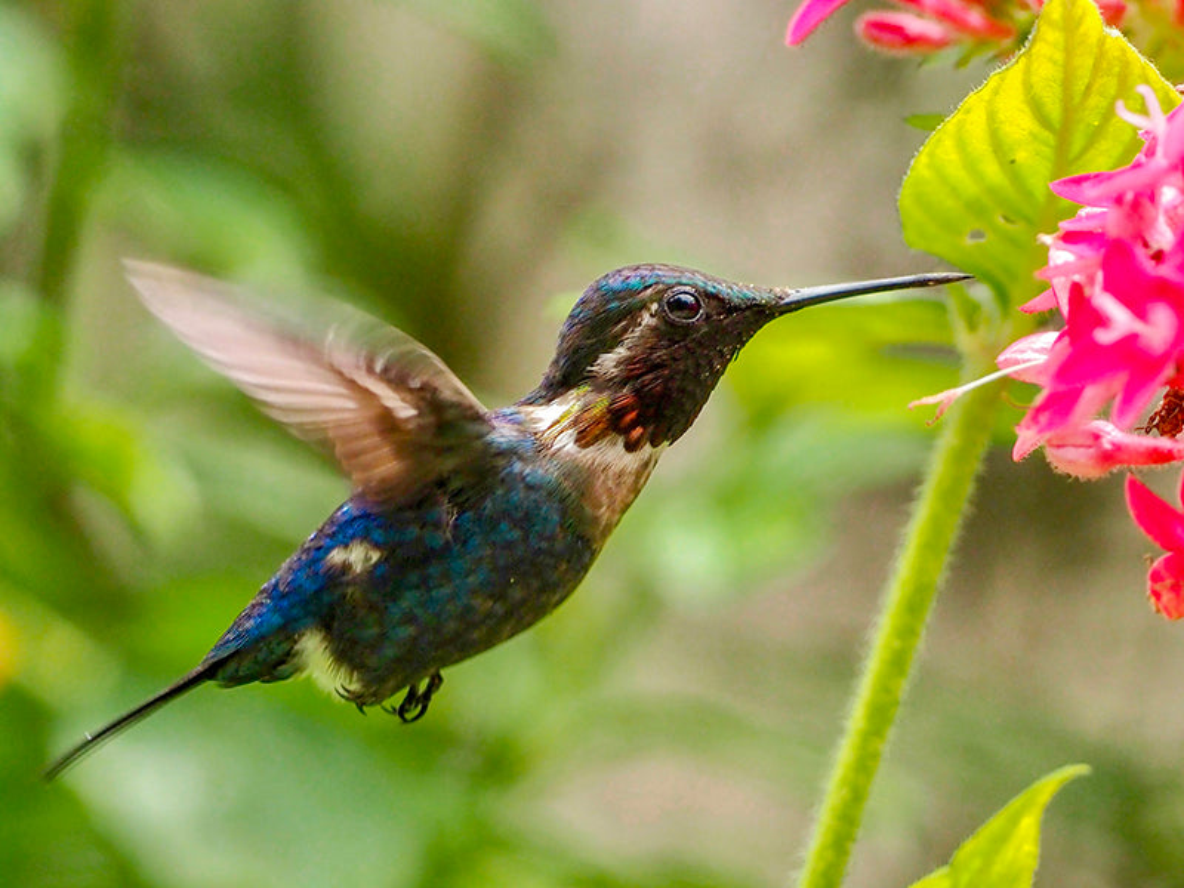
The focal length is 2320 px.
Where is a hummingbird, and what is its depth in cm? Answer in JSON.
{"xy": [453, 469], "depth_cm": 17.1}
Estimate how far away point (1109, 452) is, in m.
0.145
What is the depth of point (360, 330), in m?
0.162
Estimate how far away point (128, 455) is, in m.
0.224
